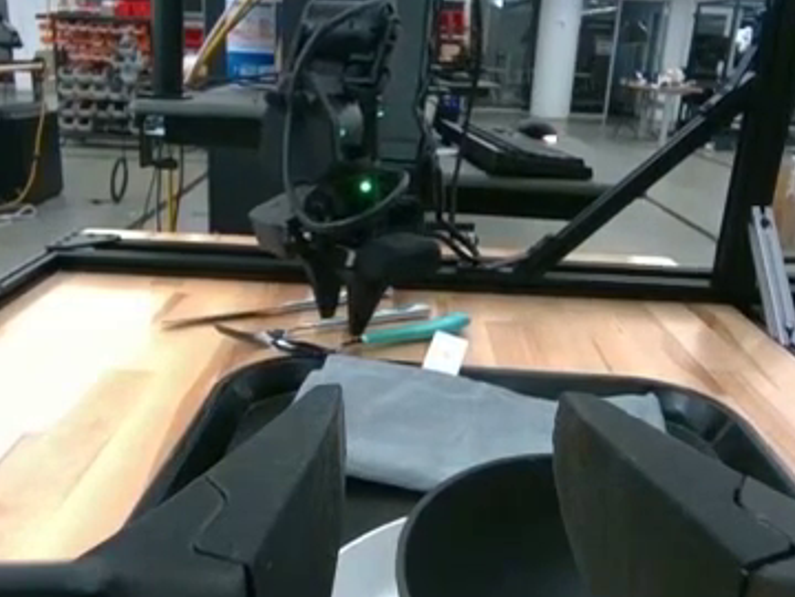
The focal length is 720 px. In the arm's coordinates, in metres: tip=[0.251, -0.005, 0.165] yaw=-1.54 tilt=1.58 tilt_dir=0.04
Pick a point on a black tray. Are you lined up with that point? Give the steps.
Black tray: pixel (250, 396)
Spot straight below the gripper: below the picture
Error right in the picture ~ -0.105 m
Error up in the picture ~ 0.371 m
Picture right, in the arm's axes = (cos(yaw), sin(yaw)) = (cos(-1.54), sin(-1.54)) = (0.031, -1.000)
Picture up, in the arm's axes = (-sin(yaw), cos(yaw)) = (1.000, 0.031)
Move = error right * picture right + error up * picture up = -0.105 * (0.031, -1.000) + 0.371 * (1.000, 0.031) = (0.368, 0.117) m
Goal = tip + move = (0.251, -0.005) + (0.368, 0.117) = (0.619, 0.112) m
Length of the move = sqrt(0.368**2 + 0.117**2) = 0.386 m
Lined up (within 0.02 m)? 0.386 >= 0.02, so no
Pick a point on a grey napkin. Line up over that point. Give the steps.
Grey napkin: pixel (436, 421)
Spot straight below the gripper: below the picture
Error right in the picture ~ 0.028 m
Error up in the picture ~ 0.323 m
Picture right, in the arm's axes = (cos(yaw), sin(yaw)) = (cos(-1.54), sin(-1.54)) = (0.031, -1.000)
Picture up, in the arm's axes = (-sin(yaw), cos(yaw)) = (1.000, 0.031)
Move = error right * picture right + error up * picture up = 0.028 * (0.031, -1.000) + 0.323 * (1.000, 0.031) = (0.324, -0.018) m
Goal = tip + move = (0.251, -0.005) + (0.324, -0.018) = (0.575, -0.023) m
Length of the move = sqrt(0.324**2 + (-0.018)**2) = 0.324 m
Lined up already (within 0.02 m)? 0.324 >= 0.02, so no
